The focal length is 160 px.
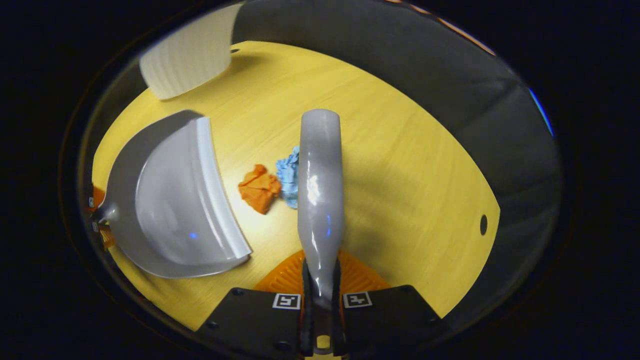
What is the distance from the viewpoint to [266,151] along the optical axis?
162mm

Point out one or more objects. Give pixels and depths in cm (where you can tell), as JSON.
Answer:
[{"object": "orange wad", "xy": [260, 189]}, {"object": "blue wad", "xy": [287, 177]}, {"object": "broom", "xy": [320, 185], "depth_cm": 10.1}, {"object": "dustpan", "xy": [172, 199]}]

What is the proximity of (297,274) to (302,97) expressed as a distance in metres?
0.225

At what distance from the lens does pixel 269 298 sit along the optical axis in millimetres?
61

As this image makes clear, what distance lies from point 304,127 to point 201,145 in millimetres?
136

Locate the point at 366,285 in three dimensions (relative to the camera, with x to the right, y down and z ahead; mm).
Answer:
(28, 58, 78)

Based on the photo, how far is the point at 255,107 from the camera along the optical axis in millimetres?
171

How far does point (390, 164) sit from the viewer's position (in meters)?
0.179

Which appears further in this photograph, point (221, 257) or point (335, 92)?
point (335, 92)

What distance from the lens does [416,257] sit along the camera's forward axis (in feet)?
0.531

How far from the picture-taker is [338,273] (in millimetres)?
92

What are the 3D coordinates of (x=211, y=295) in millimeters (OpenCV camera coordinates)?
(-122, 131, 125)

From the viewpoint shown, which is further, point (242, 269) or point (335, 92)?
point (335, 92)

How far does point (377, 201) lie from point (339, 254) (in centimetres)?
8.1

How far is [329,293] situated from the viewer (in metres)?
0.089

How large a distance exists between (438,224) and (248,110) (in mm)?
301

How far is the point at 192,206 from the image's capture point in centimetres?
13.9
